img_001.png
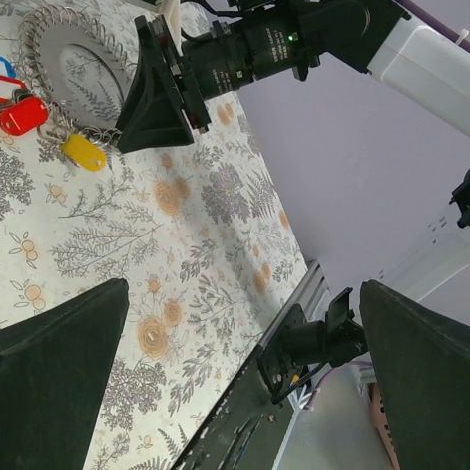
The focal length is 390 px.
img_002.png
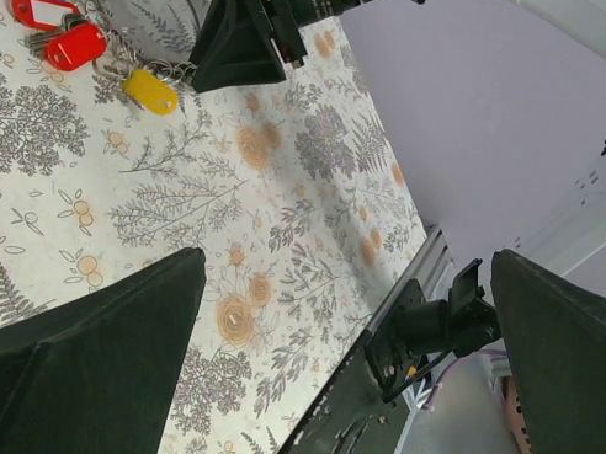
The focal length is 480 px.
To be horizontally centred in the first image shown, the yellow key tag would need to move right.
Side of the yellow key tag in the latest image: left.
